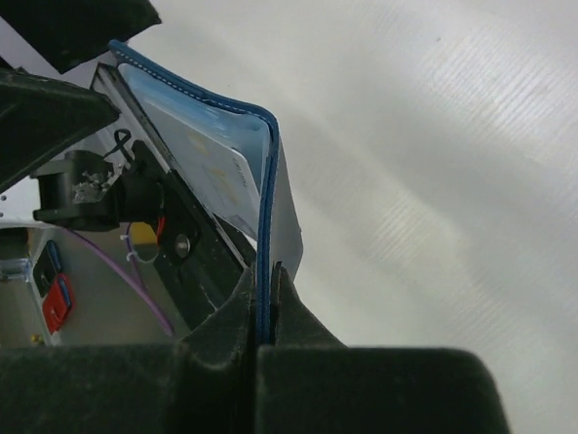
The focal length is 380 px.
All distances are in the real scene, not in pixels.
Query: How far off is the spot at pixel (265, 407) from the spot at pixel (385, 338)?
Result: I get 0.314m.
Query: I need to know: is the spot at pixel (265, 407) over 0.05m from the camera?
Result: no
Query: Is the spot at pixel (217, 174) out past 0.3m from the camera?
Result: no
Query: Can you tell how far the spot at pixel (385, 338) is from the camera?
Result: Looks like 0.321m.
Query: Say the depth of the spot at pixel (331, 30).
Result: That's 0.351m.
